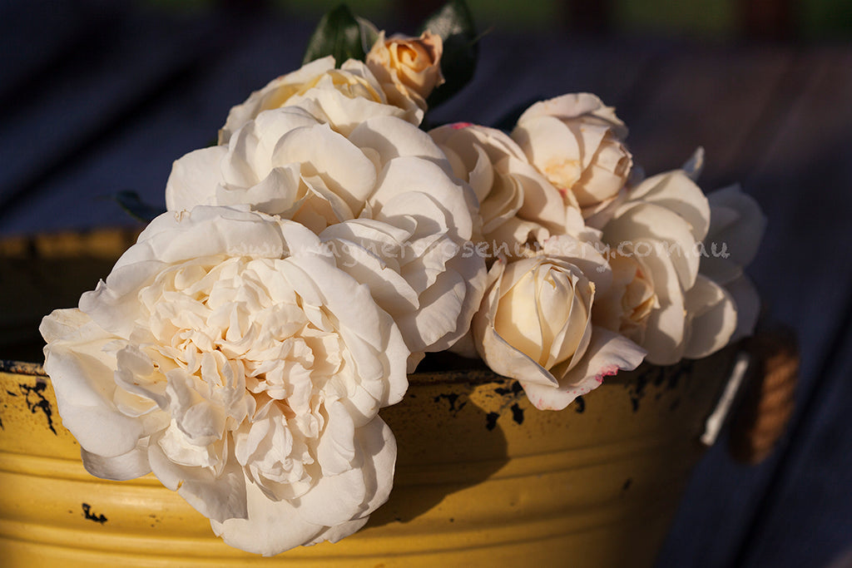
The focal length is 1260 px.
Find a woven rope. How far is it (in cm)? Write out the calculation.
Position in the image: (766, 396)
Endpoints: (749, 462), (783, 329)
Size in the image = √((783 - 749)² + (462 - 329)²) = 137 px
True size ≈ 5.1 cm
Depth = focal length · true size / size in the image = 1260 · 5.1 / 137 = 46.9 cm
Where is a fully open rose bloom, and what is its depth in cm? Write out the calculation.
Position in the image: (235, 378)
Endpoints: (97, 286), (391, 483)
Size in the image = √((391 - 97)² + (483 - 286)²) = 354 px
True size ≈ 8.7 cm
Depth = focal length · true size / size in the image = 1260 · 8.7 / 354 = 31.0 cm
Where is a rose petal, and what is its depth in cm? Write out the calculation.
Position in the image: (587, 370)
Endpoints: (532, 404), (633, 343)
Size in the image = √((633 - 532)² + (404 - 343)²) = 118 px
True size ≈ 3.2 cm
Depth = focal length · true size / size in the image = 1260 · 3.2 / 118 = 34.2 cm
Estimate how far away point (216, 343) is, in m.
0.310
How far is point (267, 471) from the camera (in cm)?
30.8
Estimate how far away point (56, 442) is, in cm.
34.9
